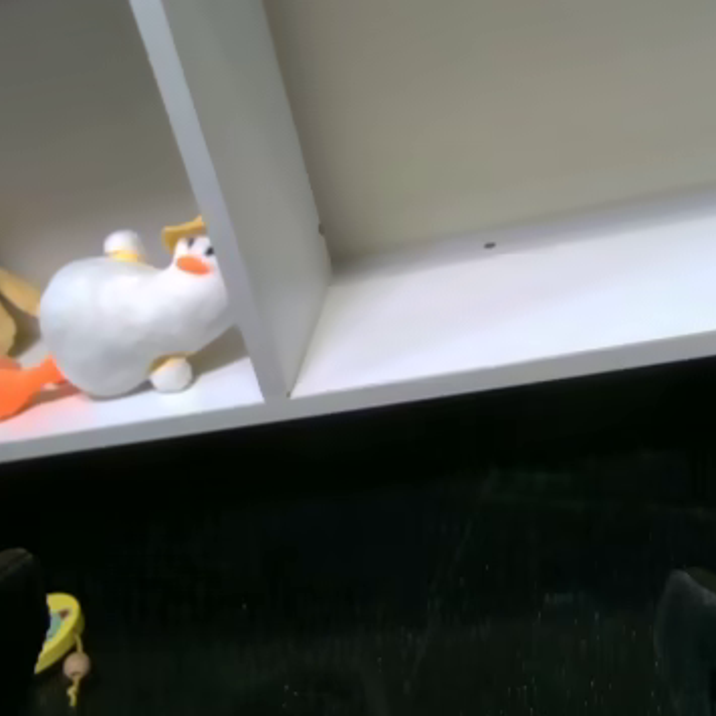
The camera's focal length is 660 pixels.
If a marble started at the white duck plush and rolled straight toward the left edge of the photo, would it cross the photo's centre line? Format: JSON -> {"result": "no"}
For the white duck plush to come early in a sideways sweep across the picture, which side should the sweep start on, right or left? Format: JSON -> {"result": "left"}
